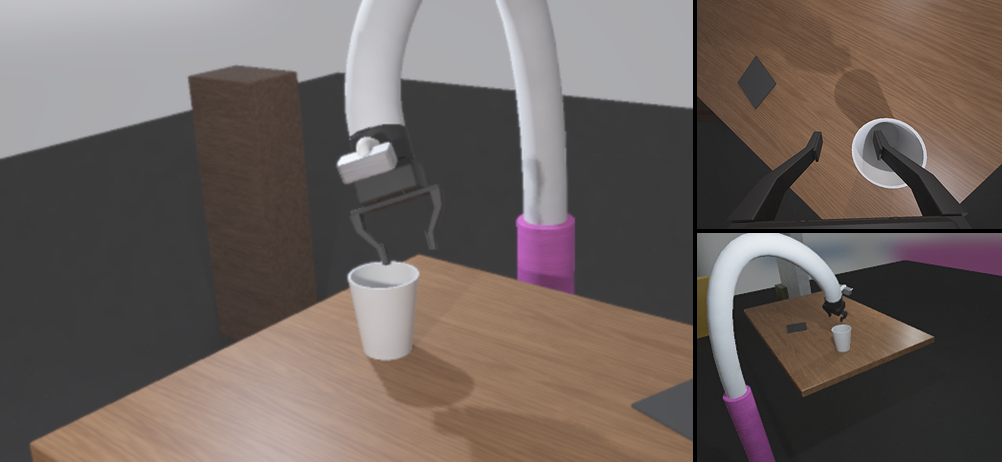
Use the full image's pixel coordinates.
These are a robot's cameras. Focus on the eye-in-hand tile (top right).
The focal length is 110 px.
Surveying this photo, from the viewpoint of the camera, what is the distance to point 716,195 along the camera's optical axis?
175.0 centimetres

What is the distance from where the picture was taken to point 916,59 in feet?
0.676

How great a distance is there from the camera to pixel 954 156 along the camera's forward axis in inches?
7.78

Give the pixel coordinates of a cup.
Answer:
[895,140]

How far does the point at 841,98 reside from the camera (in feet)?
0.825

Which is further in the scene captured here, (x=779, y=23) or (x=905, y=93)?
(x=779, y=23)

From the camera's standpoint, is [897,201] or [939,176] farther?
[897,201]

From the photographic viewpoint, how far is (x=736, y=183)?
159.6cm

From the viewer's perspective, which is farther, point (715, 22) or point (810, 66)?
point (715, 22)

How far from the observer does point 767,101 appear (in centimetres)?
31.3

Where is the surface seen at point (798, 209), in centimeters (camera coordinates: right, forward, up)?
(-59.4, 130.7, -108.6)

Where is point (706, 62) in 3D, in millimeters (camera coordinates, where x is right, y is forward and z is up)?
(-481, 382, 175)

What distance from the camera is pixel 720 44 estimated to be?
1.168ft

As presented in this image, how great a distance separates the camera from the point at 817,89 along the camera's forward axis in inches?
10.51

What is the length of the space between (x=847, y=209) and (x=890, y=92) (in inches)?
10.82

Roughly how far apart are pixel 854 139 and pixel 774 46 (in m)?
0.328

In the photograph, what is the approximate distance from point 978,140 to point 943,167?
70 millimetres

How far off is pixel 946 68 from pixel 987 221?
1.333 metres

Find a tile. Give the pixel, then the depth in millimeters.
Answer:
(756, 82), 316 millimeters
